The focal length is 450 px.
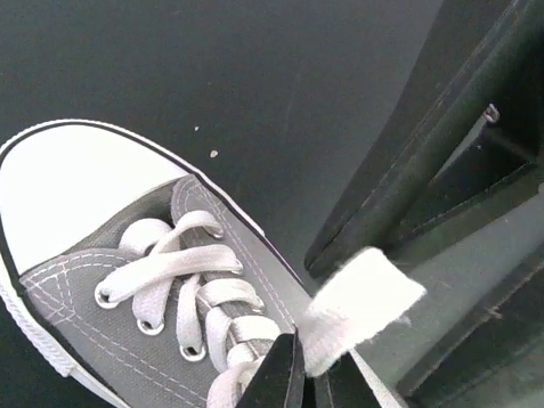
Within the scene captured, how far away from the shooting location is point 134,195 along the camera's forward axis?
0.164 metres

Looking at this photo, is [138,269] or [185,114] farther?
[185,114]

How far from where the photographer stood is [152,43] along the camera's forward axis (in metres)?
0.257

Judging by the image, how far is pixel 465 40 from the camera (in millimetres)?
71

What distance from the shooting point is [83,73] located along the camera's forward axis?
0.237 meters

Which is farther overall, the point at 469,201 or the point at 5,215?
the point at 5,215

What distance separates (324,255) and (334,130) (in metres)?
0.191

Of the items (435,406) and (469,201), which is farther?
(469,201)

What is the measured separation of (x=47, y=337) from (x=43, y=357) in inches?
1.02

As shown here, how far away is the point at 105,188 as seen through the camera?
0.538 ft

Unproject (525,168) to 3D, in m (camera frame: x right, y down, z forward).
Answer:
(0.060, -0.008, 0.101)

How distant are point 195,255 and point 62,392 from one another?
0.079 metres

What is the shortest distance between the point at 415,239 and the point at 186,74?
0.645 ft

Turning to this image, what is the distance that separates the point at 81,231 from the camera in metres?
0.154

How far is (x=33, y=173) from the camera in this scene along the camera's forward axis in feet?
0.536

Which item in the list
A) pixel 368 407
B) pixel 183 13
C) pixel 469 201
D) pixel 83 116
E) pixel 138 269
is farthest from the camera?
pixel 183 13

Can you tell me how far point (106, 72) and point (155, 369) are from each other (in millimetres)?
164

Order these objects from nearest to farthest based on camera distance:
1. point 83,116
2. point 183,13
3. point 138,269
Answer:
point 138,269 < point 83,116 < point 183,13

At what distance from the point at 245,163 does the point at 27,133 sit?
10.0cm

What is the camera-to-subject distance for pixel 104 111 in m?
0.230

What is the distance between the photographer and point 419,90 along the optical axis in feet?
0.242

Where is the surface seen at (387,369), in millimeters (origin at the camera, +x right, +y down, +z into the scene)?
(53, 76, 202)

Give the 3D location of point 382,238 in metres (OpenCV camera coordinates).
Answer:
(0.021, 0.007, 0.084)
